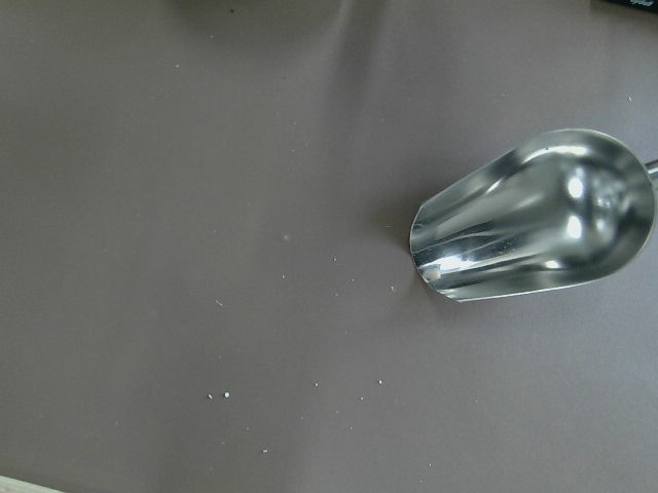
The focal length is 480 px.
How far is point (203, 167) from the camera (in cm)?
33.7
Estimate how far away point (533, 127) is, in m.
0.345
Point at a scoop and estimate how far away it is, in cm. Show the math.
Location: (556, 215)
Edges: (525, 144), (546, 290)
Apparent span = √((546 - 525)² + (290 - 144)²) = 148 px
Real span ≈ 9.4 cm
Depth = focal length × real span / apparent span = 480 × 9.4 / 148 = 30.5 cm
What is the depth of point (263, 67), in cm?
34.8
